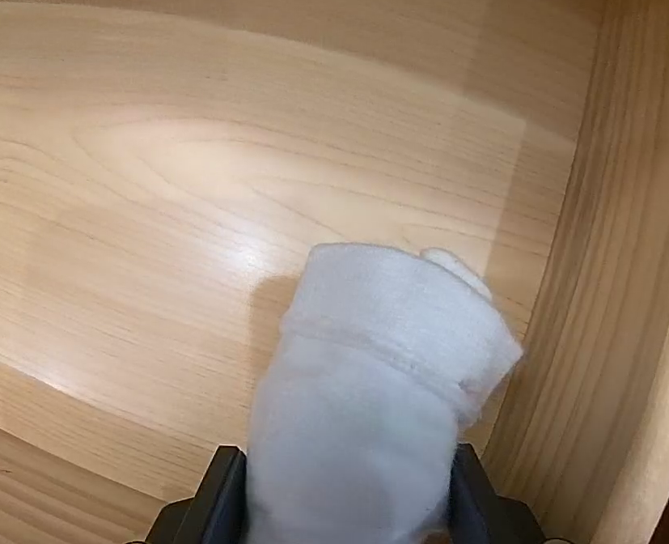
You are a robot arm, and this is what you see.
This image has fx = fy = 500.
Operator: What is the distance between the surface at (315,318) and the surface at (178,15), measured point to point?
(a) 4.4 inches
(b) 3.0 inches
Robot: a
Operator: Distance from the surface at (116,349) to the surface at (422,55)?
(a) 1.1 inches
(b) 4.9 inches
(c) 0.5 inches
(d) 2.3 inches
Robot: b
Operator: farther from camera: the surface at (315,318) than the surface at (183,314)?
(a) Yes
(b) No
Robot: b
Operator: Check which of the surface at (116,349) and the surface at (587,339) is farther from the camera.
(a) the surface at (587,339)
(b) the surface at (116,349)
Robot: b
Operator: So how far away from us is the surface at (422,55) in this picture?
(a) 9.1 inches
(b) 5.4 inches
Robot: b
Operator: Determine the distance from the surface at (183,314) to the surface at (587,339).
(a) 8.8 inches
(b) 1.9 inches
(c) 4.1 inches
(d) 0.9 inches
Robot: c
Operator: The surface at (178,15) is how far from the camera?
(a) 3.2 inches
(b) 5.5 inches
Robot: b
